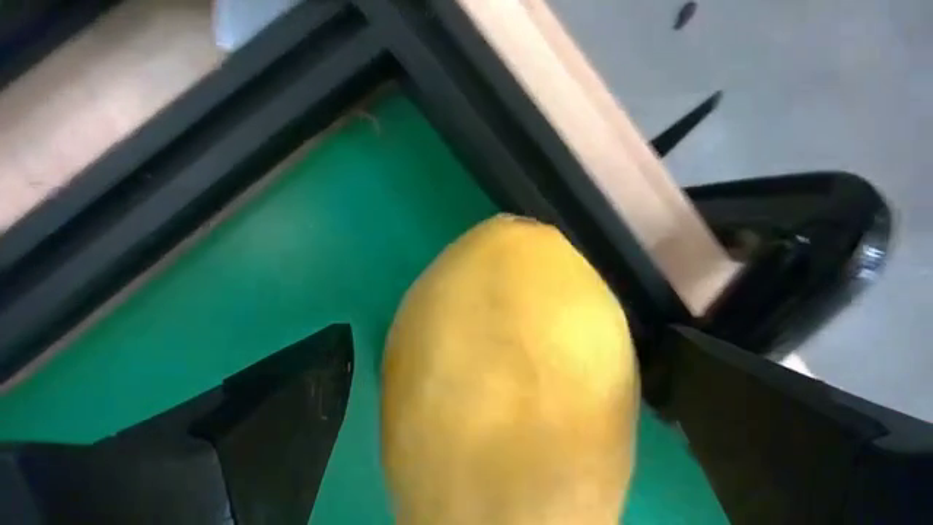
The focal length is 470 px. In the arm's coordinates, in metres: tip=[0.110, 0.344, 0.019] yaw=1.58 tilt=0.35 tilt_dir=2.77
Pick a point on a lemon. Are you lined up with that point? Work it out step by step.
Lemon: pixel (509, 381)
Spot straight below the gripper: (513, 349)
Error right in the image ~ -0.006 m
Error up in the image ~ -0.001 m
Image right, in the arm's axes = (cos(yaw), sin(yaw)) = (cos(1.58), sin(1.58)) = (-0.009, 1.000)
Image up, in the arm's axes = (-sin(yaw), cos(yaw)) = (-1.000, -0.009)
Move = error right * image right + error up * image up = -0.006 * (-0.009, 1.000) + (-0.001) * (-1.000, -0.009) = (0.001, -0.006) m
Goal = tip + move = (0.110, 0.344) + (0.001, -0.006) = (0.111, 0.338) m
Distance to move = sqrt(0.001**2 + (-0.006)**2) = 0.006 m
Lined up (within 0.02 m)? 0.006 < 0.02, so yes
